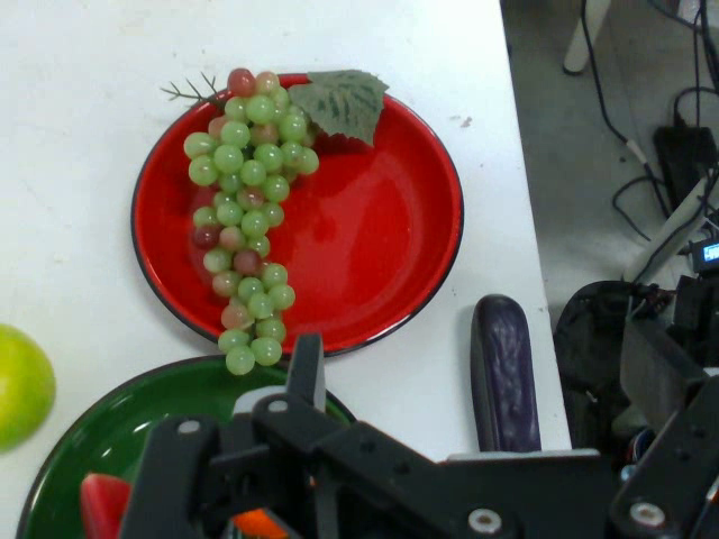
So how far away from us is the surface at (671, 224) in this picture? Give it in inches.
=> 35.8 in
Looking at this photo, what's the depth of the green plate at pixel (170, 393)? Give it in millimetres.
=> 449 mm
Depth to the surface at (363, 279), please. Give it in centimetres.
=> 50.1 cm
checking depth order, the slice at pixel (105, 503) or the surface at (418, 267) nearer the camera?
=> the slice at pixel (105, 503)
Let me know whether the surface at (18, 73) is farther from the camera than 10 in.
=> yes
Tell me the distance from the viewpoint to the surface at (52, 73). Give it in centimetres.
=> 58.2 cm
